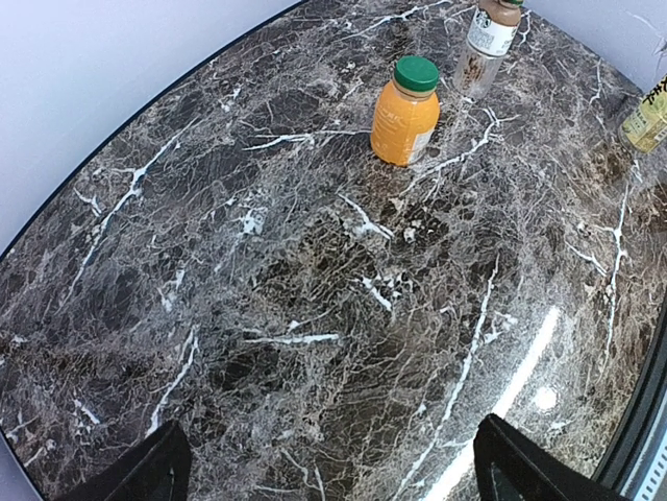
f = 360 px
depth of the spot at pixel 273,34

47.0 cm

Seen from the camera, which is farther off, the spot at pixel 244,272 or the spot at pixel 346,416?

The spot at pixel 244,272

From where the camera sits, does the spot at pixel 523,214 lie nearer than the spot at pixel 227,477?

No

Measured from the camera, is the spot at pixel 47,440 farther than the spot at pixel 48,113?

No

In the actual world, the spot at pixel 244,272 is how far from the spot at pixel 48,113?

32.2 cm

